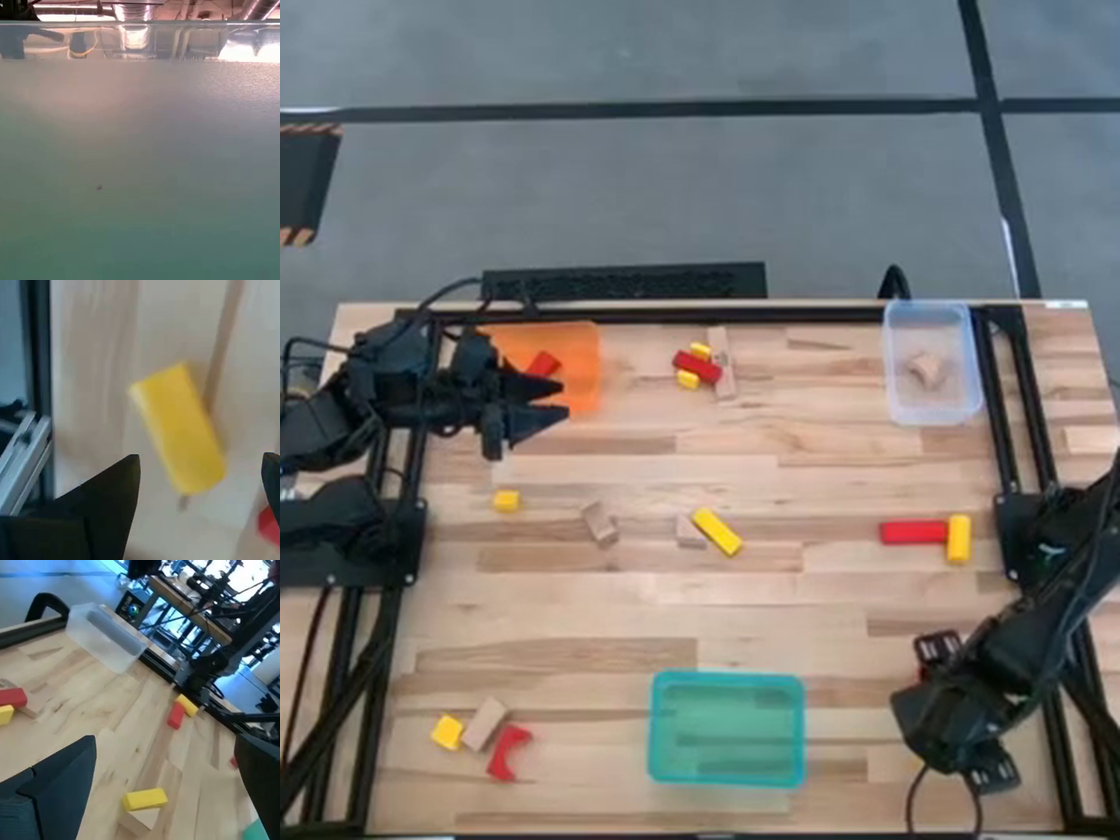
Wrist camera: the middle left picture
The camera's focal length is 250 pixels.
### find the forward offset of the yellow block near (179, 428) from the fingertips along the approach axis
roughly 2.4 cm

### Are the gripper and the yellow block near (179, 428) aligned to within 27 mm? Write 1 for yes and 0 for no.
1

